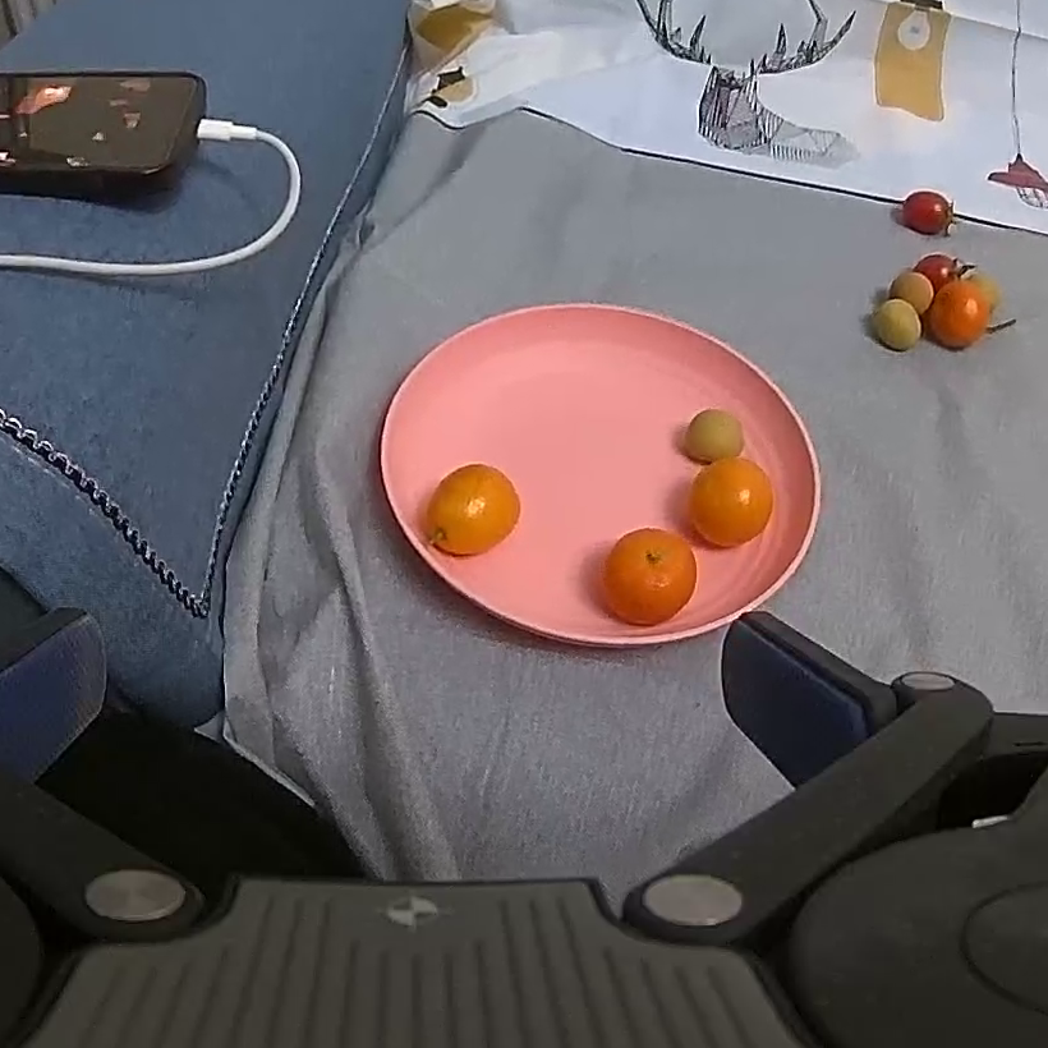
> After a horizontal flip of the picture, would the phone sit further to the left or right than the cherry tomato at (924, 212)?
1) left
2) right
2
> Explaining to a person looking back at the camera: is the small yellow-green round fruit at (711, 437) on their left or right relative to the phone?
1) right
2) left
2
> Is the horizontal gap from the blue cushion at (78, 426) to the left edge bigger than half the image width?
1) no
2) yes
1
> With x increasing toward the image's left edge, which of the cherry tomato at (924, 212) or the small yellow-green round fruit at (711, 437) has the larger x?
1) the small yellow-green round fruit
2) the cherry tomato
1
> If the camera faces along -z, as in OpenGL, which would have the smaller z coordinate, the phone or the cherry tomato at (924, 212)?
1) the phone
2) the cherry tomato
2
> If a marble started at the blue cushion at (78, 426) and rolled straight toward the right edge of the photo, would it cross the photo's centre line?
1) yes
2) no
1
